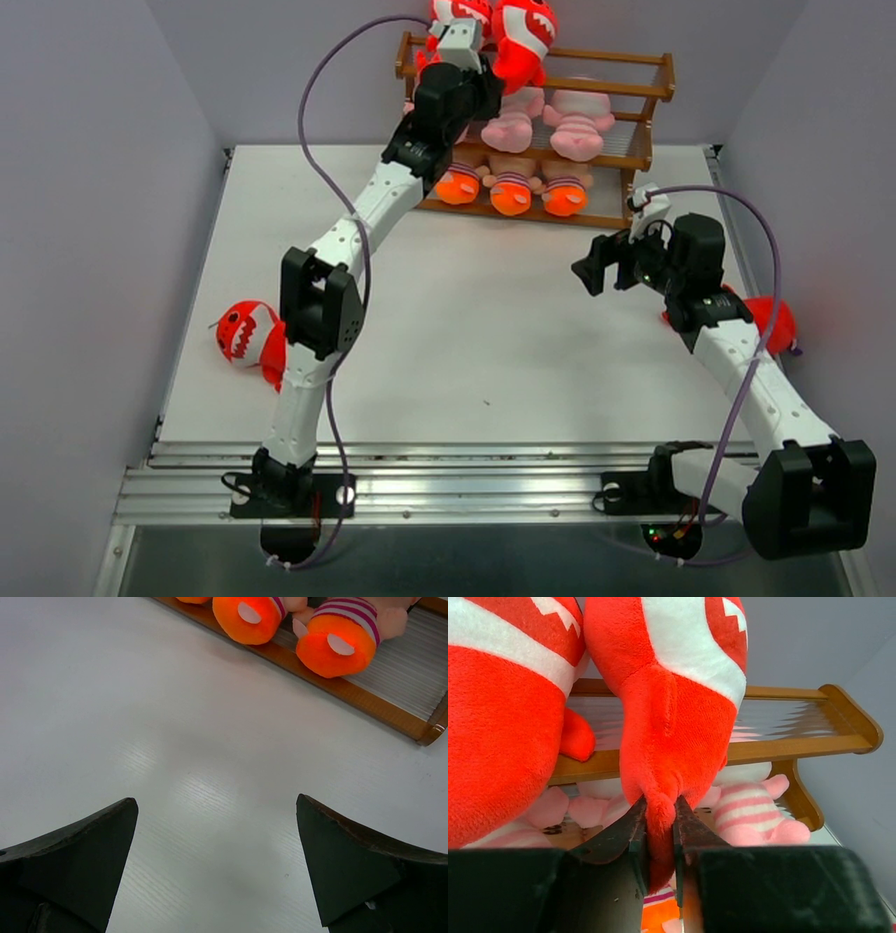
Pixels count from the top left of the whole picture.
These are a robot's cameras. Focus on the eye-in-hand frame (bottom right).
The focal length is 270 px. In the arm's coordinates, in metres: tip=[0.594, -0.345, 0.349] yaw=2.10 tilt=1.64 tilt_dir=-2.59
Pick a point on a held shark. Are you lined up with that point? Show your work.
Held shark: at (672, 702)
Going straight down, the gripper lands at: (663, 798)
Offset right in the image ≈ -0.007 m (measured in the arm's xy plane; from this camera angle, the point appears right of the landing spot)
Offset up in the image ≈ 0.031 m
Image right, in the arm's axes = (cos(yaw), sin(yaw)) = (cos(2.10), sin(2.10)) = (-0.505, 0.863)
Image up, in the arm's axes = (-sin(yaw), cos(yaw)) = (-0.863, -0.505)
Move = offset right × image right + offset up × image up = -0.007 × (-0.505, 0.863) + 0.031 × (-0.863, -0.505) = (-0.023, -0.022) m
New position = tip + move = (0.594, -0.345) + (-0.023, -0.022) = (0.571, -0.367) m
Distance to move = √((-0.023)² + (-0.022)²) = 0.032 m
Lined up (within 0.02 m)? 0.032 ≥ 0.02, so no
